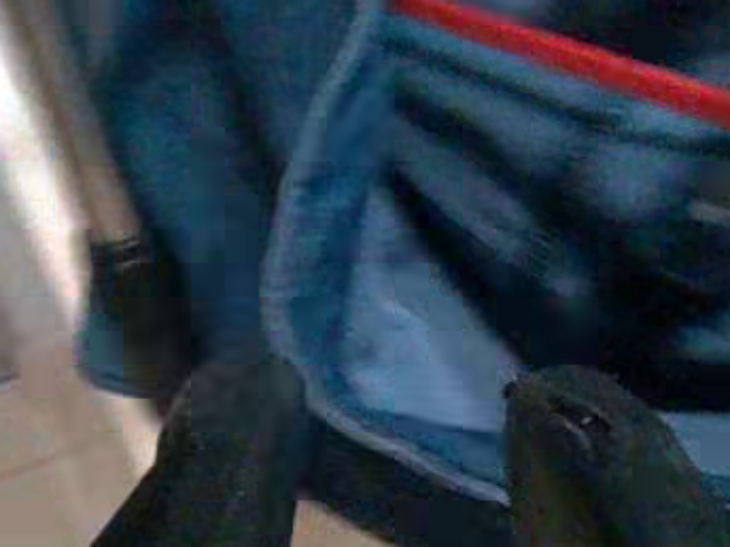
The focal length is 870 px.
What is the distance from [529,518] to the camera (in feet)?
0.295

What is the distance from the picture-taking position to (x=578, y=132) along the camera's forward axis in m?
0.206

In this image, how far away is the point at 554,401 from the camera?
0.275ft

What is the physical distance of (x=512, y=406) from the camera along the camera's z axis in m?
0.096

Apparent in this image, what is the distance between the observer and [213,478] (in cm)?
7.1

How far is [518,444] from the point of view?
0.094 metres

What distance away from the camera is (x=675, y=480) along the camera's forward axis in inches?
2.80

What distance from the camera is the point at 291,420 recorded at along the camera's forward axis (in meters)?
0.085

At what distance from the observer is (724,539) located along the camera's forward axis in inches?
2.55
